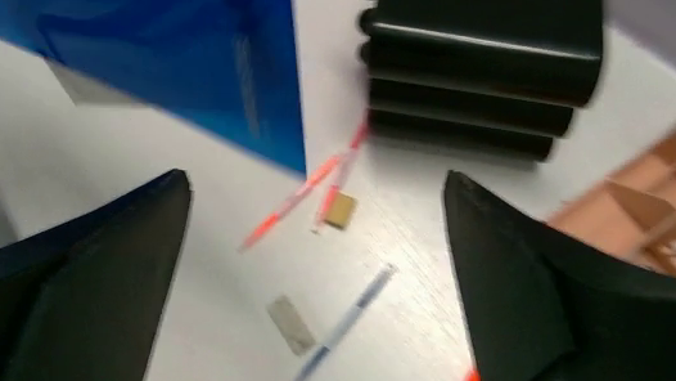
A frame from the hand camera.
[request] Is the black drawer box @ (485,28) inside 0.1 m of the manipulator's finger tips? (yes/no)
[reply] No.
